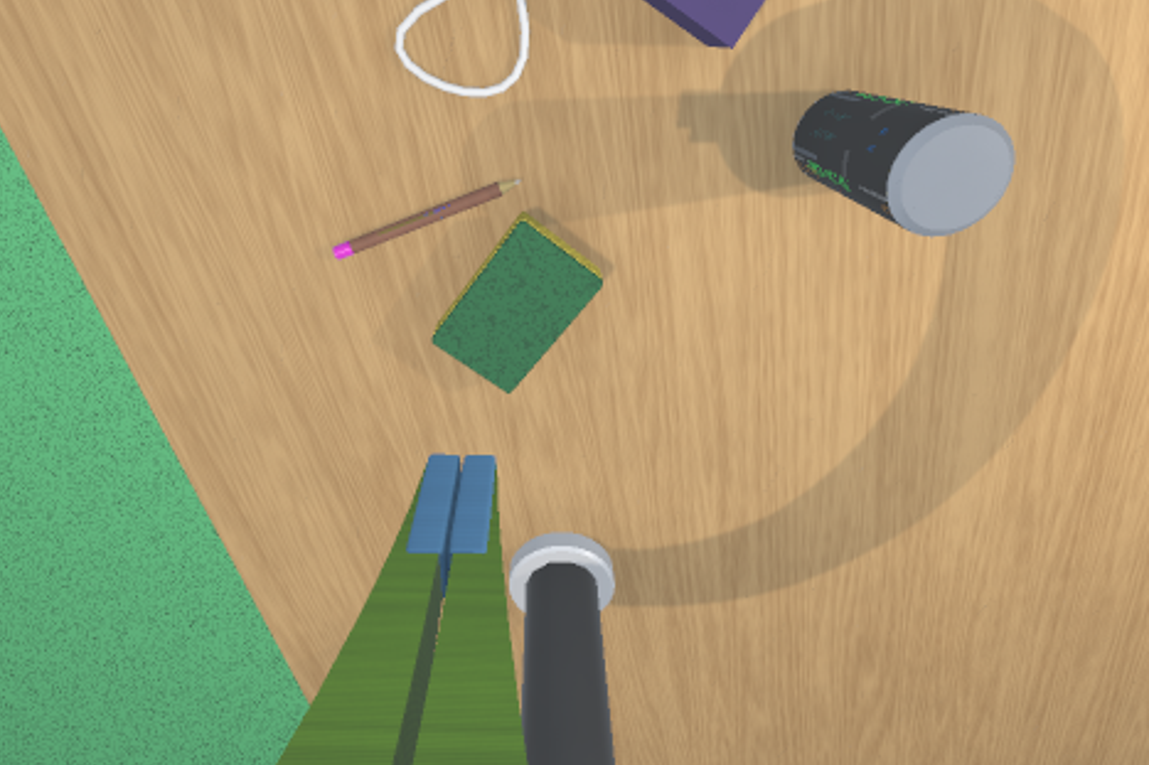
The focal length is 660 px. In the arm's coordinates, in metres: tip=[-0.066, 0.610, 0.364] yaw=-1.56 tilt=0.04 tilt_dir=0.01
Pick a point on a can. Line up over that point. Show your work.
Can: at (906, 158)
Going straight down, the gripper lands at: (513, 193)
Gap right in the picture ~ 0.175 m
Gap up in the picture ~ 0.044 m
Picture right, in the arm's axes = (cos(yaw), sin(yaw)) = (cos(-1.56), sin(-1.56)) = (0.011, -1.000)
Picture up, in the arm's axes = (-sin(yaw), cos(yaw)) = (1.000, 0.011)
Move = gap right * picture right + gap up * picture up = 0.175 * (0.011, -1.000) + 0.044 * (1.000, 0.011) = (0.046, -0.175) m
Goal = tip + move = (-0.066, 0.610) + (0.046, -0.175) = (-0.020, 0.435) m
Distance to move = sqrt(0.046**2 + (-0.175)**2) = 0.181 m
Lined up to begin with (within 0.02 m)? 0.181 >= 0.02, so no
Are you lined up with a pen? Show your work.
Pen: at (424, 217)
Going straight down, the gripper lands at: (513, 193)
Gap right in the picture ~ -0.058 m
Gap up in the picture ~ -0.013 m
Picture right, in the arm's axes = (cos(yaw), sin(yaw)) = (cos(-1.56), sin(-1.56)) = (0.011, -1.000)
Picture up, in the arm's axes = (-sin(yaw), cos(yaw)) = (1.000, 0.011)
Move = gap right * picture right + gap up * picture up = -0.058 * (0.011, -1.000) + (-0.013) * (1.000, 0.011) = (-0.014, 0.058) m
Goal = tip + move = (-0.066, 0.610) + (-0.014, 0.058) = (-0.080, 0.668) m
Distance to move = sqrt((-0.014)**2 + 0.058**2) = 0.060 m
Lined up (within 0.02 m)? 0.060 >= 0.02, so no
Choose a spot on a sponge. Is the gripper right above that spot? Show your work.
Sponge: at (517, 303)
Going straight down, the gripper lands at: (513, 193)
Gap right in the picture ~ 0.003 m
Gap up in the picture ~ -0.065 m
Picture right, in the arm's axes = (cos(yaw), sin(yaw)) = (cos(-1.56), sin(-1.56)) = (0.011, -1.000)
Picture up, in the arm's axes = (-sin(yaw), cos(yaw)) = (1.000, 0.011)
Move = gap right * picture right + gap up * picture up = 0.003 * (0.011, -1.000) + (-0.065) * (1.000, 0.011) = (-0.065, -0.004) m
Goal = tip + move = (-0.066, 0.610) + (-0.065, -0.004) = (-0.131, 0.606) m
Distance to move = sqrt((-0.065)**2 + (-0.004)**2) = 0.065 m
Lined up (within 0.02 m)? 0.065 >= 0.02, so no
